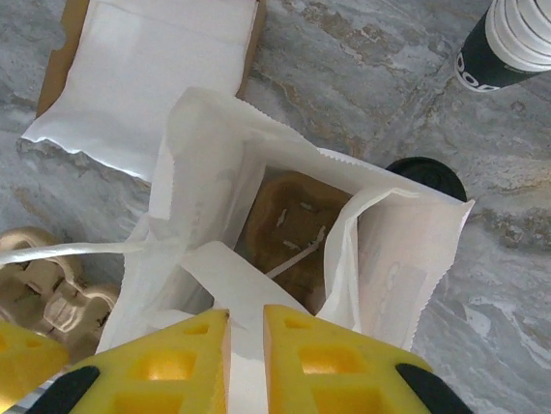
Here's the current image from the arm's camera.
### Left or right: which way does the brown cup carrier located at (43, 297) travel to reach the white napkin located at (157, 39) in this shot?
right

### Which way in the image, up or down, should the robot move the white napkin located at (157, 39) to put it at the brown cup carrier?
down

